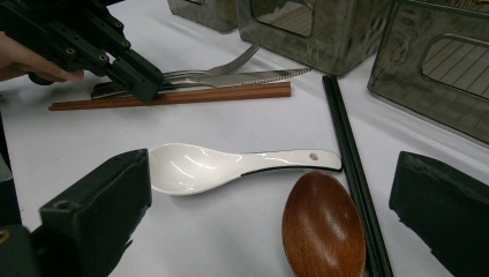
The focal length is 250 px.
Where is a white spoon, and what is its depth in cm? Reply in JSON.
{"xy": [190, 169], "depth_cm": 17.0}
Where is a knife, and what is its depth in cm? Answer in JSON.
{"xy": [254, 80], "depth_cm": 25.0}
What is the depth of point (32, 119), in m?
0.259
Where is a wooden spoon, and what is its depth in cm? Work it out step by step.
Location: (323, 239)
Edge pixels: (283, 223), (360, 223)
Size in the image = 360 - 283 = 77 px
Physical size: about 4.0 cm
Depth = focal length * physical size / size in the image = 250 * 4.0 / 77 = 13.0 cm
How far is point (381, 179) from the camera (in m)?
0.159
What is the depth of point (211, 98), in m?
0.238
